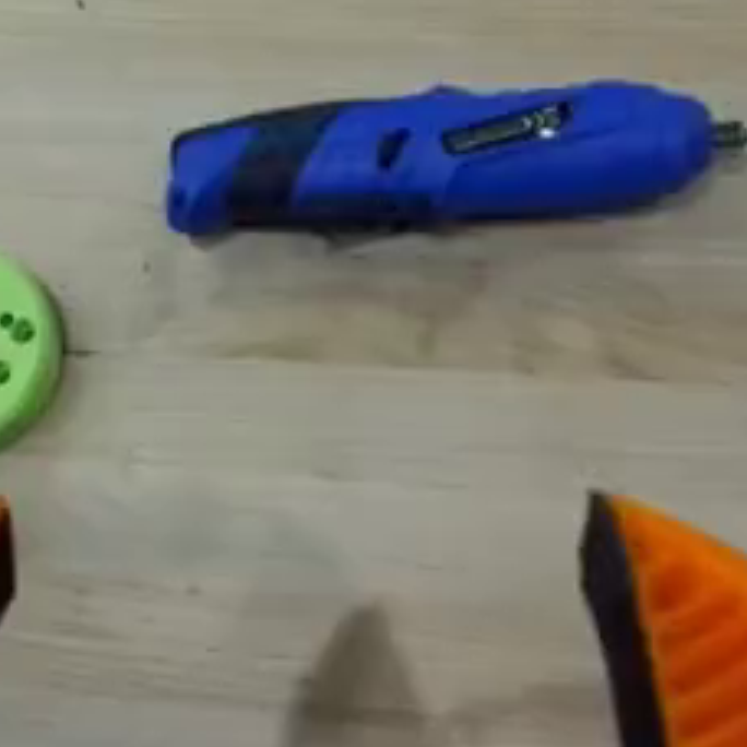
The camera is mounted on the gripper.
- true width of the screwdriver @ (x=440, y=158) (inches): 2.0
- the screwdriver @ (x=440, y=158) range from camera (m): 0.441
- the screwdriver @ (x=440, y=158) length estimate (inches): 8.8
